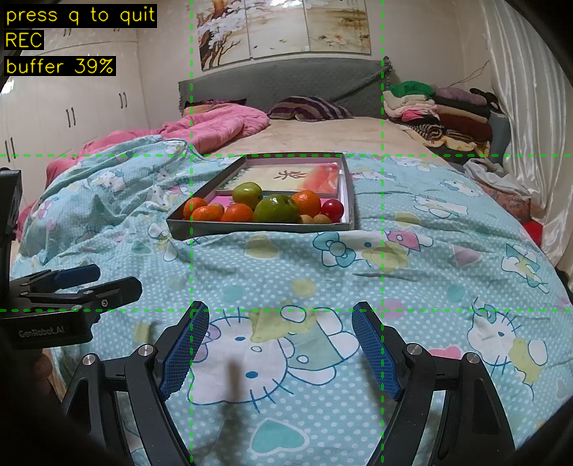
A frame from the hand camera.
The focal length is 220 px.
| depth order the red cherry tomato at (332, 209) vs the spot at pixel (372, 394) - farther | the red cherry tomato at (332, 209) |
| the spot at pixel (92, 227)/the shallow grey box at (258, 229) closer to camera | the shallow grey box at (258, 229) |
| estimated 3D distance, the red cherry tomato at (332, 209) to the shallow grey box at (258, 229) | 9.1 cm |
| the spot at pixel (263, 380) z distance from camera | 12.4 cm |
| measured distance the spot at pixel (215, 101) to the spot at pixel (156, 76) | 113.2 cm |
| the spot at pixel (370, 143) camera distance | 66.4 cm |
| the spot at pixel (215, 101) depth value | 181.3 cm |
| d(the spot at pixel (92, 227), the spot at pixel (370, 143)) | 82.3 cm |
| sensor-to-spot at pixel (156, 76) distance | 182.4 cm |
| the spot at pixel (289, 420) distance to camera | 10.0 cm |
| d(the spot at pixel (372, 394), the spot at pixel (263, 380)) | 7.0 cm |
